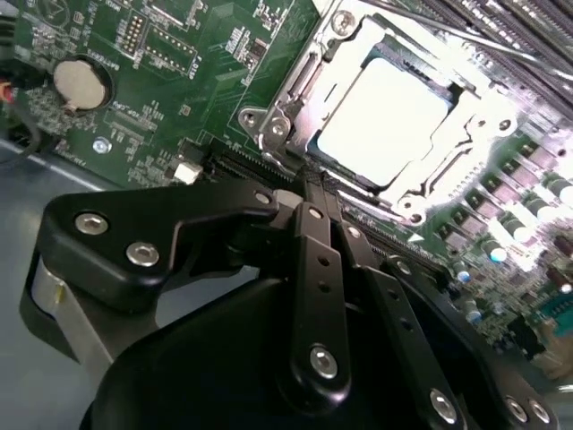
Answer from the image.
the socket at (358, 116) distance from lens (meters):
0.144
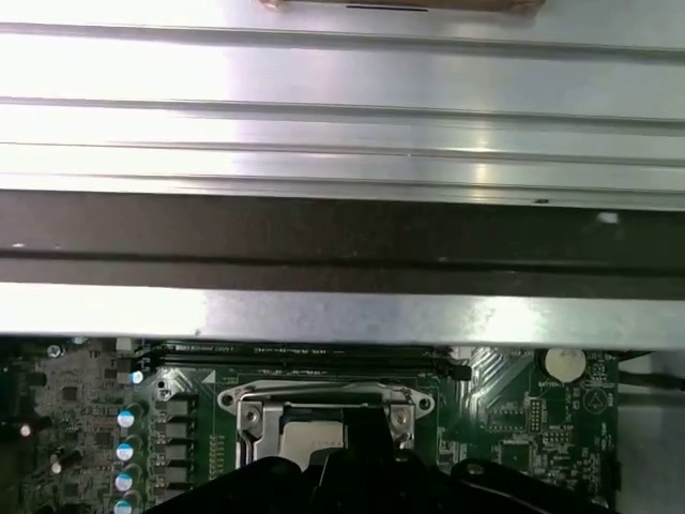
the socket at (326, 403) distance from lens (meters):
0.199
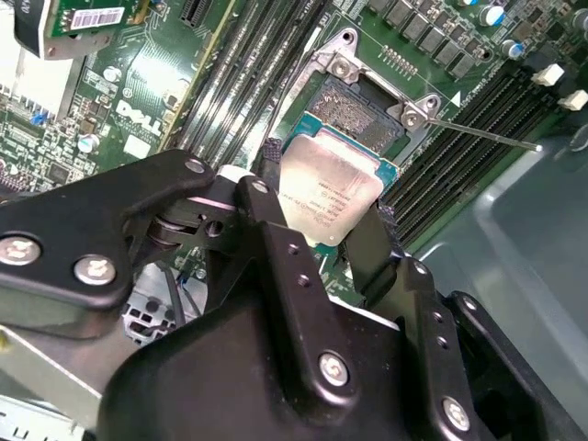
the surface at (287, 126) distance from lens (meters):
0.201
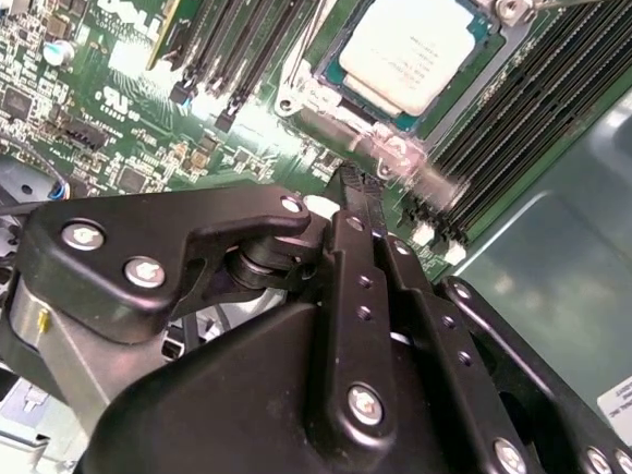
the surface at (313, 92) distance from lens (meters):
0.181
